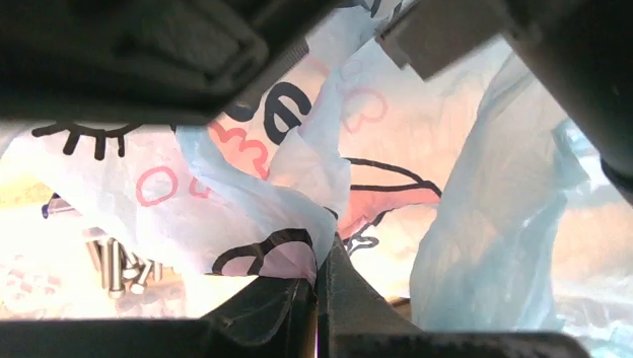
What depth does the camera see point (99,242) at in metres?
0.222 m
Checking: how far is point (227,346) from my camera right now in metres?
0.042 m
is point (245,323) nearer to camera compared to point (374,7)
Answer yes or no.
yes
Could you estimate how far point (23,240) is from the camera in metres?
0.216 m
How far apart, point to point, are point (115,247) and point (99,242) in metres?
0.008 m
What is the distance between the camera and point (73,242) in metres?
0.221 m
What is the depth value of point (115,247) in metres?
0.227 m
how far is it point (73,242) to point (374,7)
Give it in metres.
0.184 m
